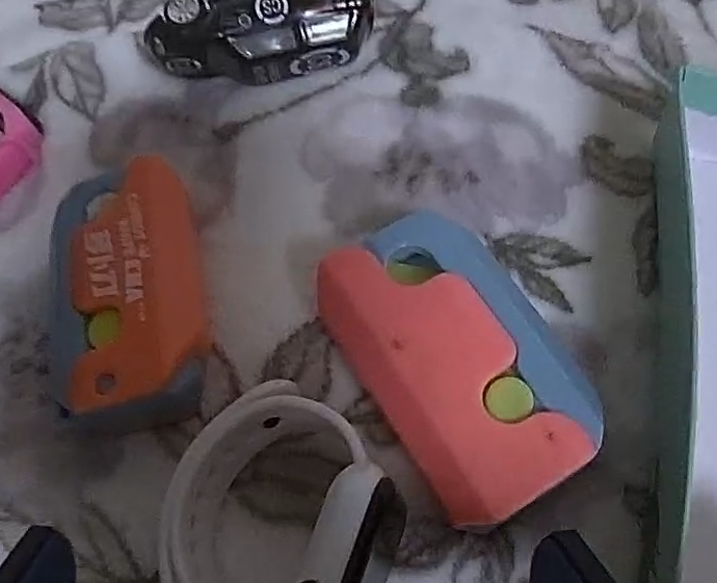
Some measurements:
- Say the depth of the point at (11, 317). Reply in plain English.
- That's 17.0 cm.
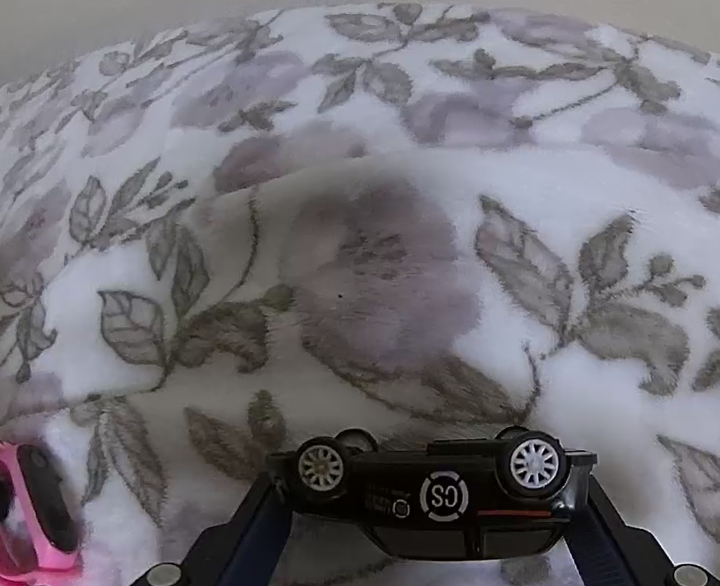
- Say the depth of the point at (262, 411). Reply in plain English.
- That's 14.0 cm.
